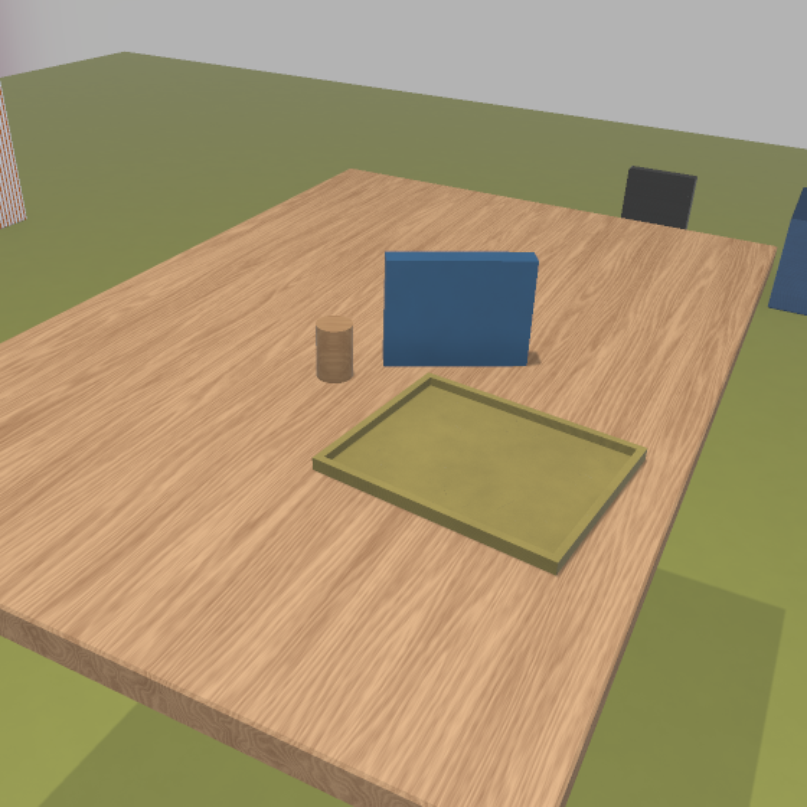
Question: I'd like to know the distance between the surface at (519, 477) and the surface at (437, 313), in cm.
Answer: 18.9cm

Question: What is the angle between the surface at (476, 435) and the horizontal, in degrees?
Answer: 0°

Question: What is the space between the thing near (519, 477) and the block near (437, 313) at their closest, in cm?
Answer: 3.0cm

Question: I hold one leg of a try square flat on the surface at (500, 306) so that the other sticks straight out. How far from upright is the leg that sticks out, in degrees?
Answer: 90°

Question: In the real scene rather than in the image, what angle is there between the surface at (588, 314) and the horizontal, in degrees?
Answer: 0°

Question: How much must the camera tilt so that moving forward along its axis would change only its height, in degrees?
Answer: 59°

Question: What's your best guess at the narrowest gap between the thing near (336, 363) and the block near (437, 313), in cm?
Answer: 3.0cm

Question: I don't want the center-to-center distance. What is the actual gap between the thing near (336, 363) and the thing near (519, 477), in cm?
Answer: 5.9cm

